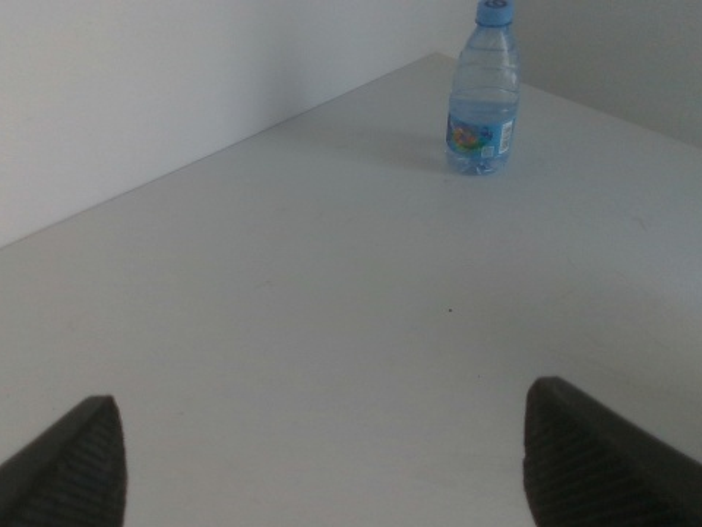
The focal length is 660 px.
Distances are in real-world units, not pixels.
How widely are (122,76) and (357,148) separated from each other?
254 millimetres

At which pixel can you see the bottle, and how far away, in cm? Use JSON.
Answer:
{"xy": [483, 95], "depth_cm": 62.7}

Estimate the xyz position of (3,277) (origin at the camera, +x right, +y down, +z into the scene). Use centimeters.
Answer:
(-29.9, 1.2, 55.7)

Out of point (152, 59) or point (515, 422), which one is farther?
point (152, 59)

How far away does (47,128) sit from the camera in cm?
56.1

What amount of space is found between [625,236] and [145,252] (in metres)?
0.424

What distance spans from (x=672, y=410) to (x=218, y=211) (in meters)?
0.409

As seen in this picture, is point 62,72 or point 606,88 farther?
point 606,88

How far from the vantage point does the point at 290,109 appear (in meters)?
0.763

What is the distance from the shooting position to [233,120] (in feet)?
2.324

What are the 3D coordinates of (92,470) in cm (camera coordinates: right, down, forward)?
(-4.0, 3.2, 10.1)

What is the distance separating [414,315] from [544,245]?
14.7 cm

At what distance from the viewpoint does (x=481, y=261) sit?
1.881 ft

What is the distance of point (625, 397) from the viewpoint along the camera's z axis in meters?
0.466

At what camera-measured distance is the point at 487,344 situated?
50.2 centimetres

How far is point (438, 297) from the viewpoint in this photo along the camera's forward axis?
0.539 meters

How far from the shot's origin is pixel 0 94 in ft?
1.700

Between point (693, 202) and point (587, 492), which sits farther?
point (693, 202)
